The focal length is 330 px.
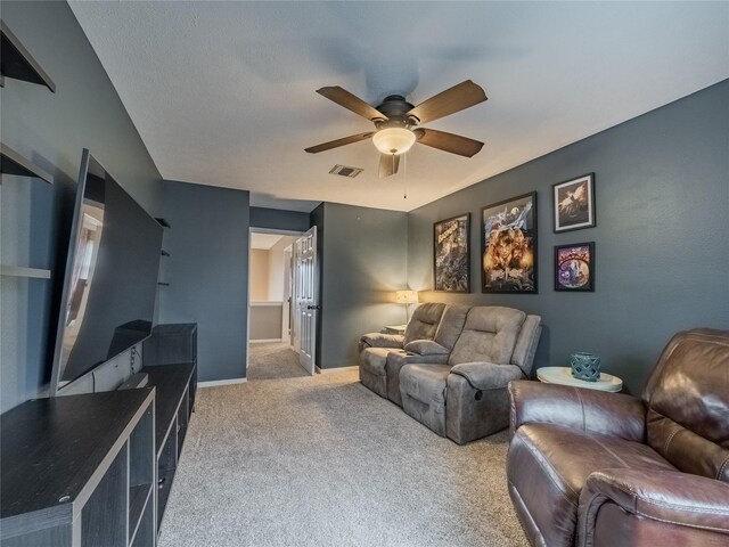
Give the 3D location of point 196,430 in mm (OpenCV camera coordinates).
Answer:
(-1401, 1306, 2768)

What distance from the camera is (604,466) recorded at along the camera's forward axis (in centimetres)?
133

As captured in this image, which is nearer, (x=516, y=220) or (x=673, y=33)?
(x=673, y=33)

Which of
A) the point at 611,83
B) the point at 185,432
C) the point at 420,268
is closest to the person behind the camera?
the point at 611,83

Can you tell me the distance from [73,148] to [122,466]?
4.41 feet

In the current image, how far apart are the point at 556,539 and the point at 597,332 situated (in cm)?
187

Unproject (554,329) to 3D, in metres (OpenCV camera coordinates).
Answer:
(1.69, 0.50, 2.96)

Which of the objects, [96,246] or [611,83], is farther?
[611,83]

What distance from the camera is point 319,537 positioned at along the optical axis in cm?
161

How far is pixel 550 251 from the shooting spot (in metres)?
3.01

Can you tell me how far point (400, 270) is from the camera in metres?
5.23

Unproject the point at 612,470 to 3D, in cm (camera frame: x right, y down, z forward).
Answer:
(78, 62, 105)

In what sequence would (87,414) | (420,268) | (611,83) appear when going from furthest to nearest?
1. (420,268)
2. (611,83)
3. (87,414)

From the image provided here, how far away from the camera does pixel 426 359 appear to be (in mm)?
3387

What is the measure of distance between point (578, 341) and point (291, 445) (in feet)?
8.08

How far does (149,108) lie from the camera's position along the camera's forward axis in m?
2.28

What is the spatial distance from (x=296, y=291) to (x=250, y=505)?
13.9 ft

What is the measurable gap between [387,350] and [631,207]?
262 cm

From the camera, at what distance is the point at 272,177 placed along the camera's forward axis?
3.68 metres

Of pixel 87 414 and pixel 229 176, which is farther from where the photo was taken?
pixel 229 176

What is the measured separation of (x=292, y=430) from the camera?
2801 mm

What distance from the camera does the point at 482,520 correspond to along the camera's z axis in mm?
1723

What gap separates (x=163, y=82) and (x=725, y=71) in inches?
128
